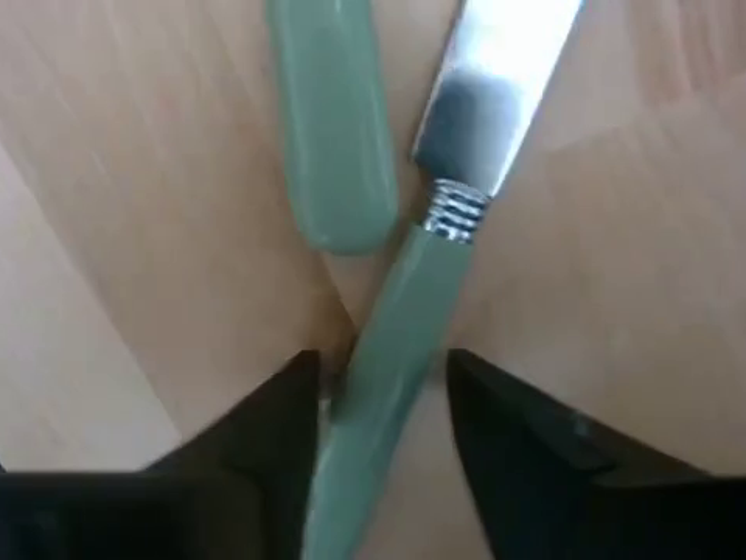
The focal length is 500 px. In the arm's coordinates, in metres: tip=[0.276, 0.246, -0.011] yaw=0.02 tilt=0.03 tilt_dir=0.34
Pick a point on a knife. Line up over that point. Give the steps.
Knife: at (488, 69)
Spot straight below the gripper: (383, 366)
Offset right in the image: about 0.011 m
Offset up in the image: about 0.059 m
Image right, in the arm's axes = (cos(yaw), sin(yaw)) = (cos(0.02), sin(0.02)) = (1.000, 0.020)
Image up, in the arm's axes = (-sin(yaw), cos(yaw)) = (-0.020, 1.000)
Move = offset right * image right + offset up * image up = 0.011 * (1.000, 0.020) + 0.059 * (-0.020, 1.000) = (0.010, 0.059) m
New position = tip + move = (0.276, 0.246) + (0.010, 0.059) = (0.286, 0.305) m
Distance to move = sqrt(0.010^2 + 0.059^2) = 0.060 m
Lined up to begin with (within 0.02 m)? 0.060 >= 0.02, so no
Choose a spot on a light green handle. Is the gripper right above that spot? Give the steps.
Light green handle: at (401, 336)
Spot straight below the gripper: (383, 366)
Offset right in the image: about 0.000 m
Offset up in the image: about 0.016 m
Image right, in the arm's axes = (cos(yaw), sin(yaw)) = (cos(0.02), sin(0.02)) = (1.000, 0.020)
Image up, in the arm's axes = (-sin(yaw), cos(yaw)) = (-0.020, 1.000)
Move = offset right * image right + offset up * image up = 0.000 * (1.000, 0.020) + 0.016 * (-0.020, 1.000) = (0.000, 0.016) m
New position = tip + move = (0.276, 0.246) + (0.000, 0.016) = (0.276, 0.262) m
Distance to move = sqrt(0.000^2 + 0.016^2) = 0.016 m
Lined up (within 0.02 m)? 0.016 < 0.02, so yes
